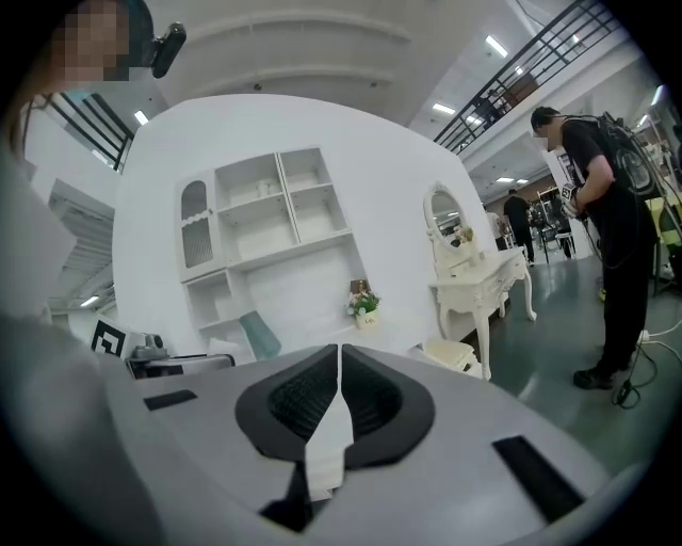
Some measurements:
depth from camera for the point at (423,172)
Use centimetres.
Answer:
136.1 centimetres
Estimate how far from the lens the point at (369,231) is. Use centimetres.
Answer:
113.6 centimetres
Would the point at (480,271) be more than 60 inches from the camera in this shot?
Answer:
no
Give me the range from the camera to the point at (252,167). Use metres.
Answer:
0.866 metres
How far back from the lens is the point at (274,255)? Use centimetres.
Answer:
80.7 centimetres
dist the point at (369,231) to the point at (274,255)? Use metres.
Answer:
0.670 metres
